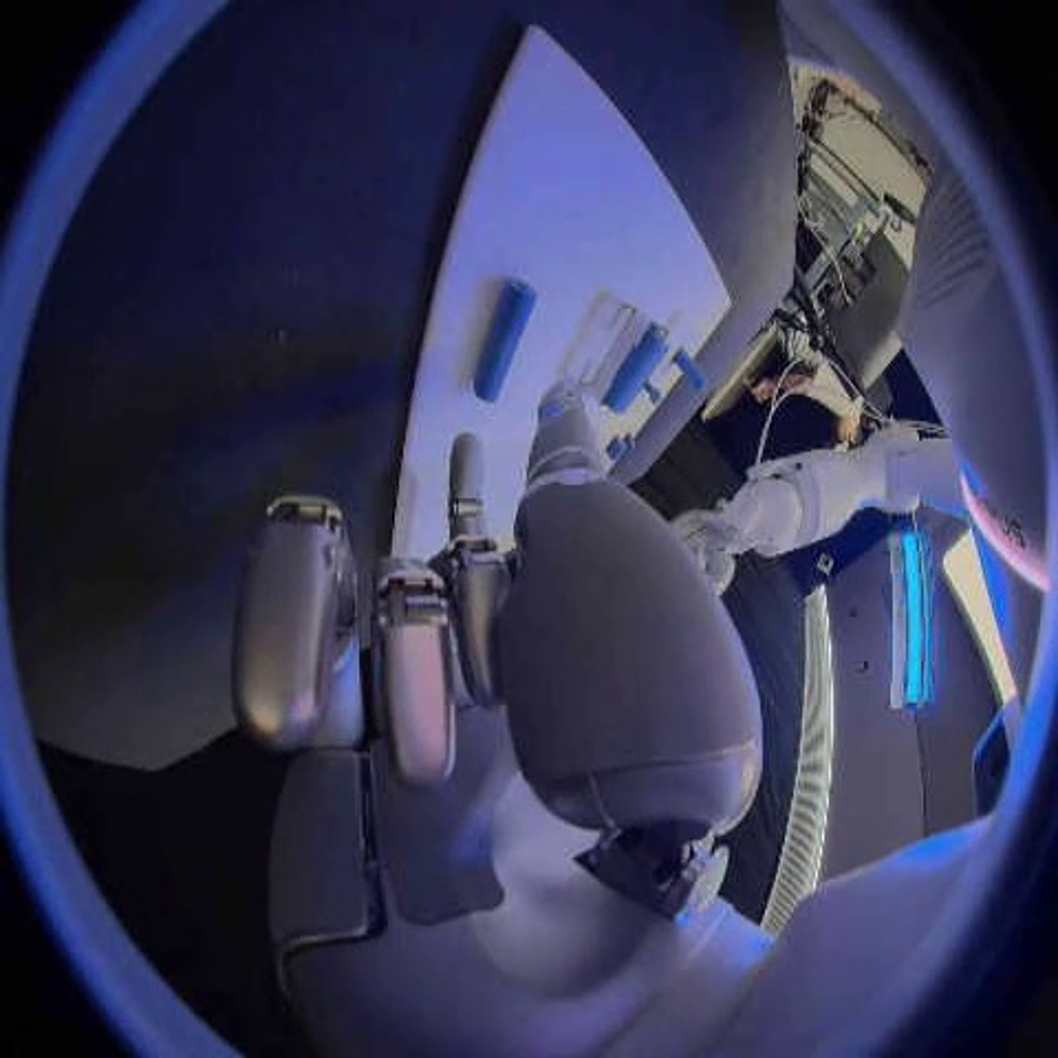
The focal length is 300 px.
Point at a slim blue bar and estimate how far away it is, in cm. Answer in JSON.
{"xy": [503, 336], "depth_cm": 12.1}
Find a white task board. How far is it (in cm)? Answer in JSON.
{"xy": [554, 199], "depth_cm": 9.6}
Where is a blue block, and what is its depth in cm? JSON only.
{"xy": [642, 364], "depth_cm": 19.4}
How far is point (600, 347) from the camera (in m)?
0.179
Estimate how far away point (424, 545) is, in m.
0.237
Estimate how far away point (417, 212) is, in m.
0.076
